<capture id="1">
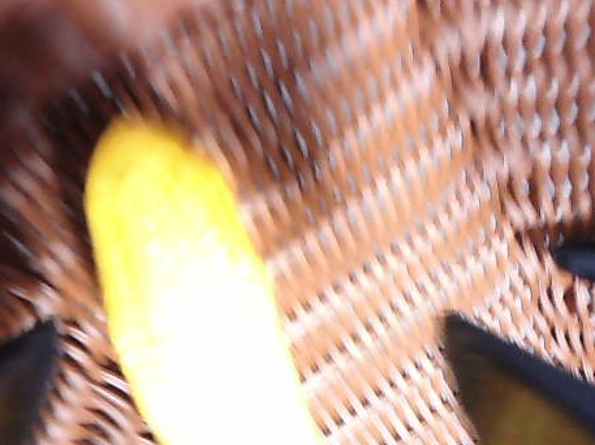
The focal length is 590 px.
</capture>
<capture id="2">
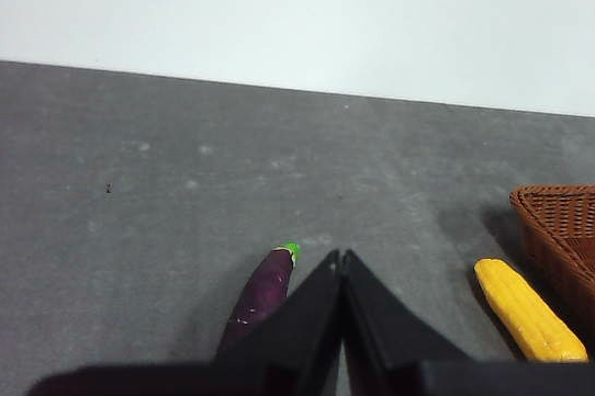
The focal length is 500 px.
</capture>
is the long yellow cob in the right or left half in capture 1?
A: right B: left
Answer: B
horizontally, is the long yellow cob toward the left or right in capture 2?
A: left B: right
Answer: B
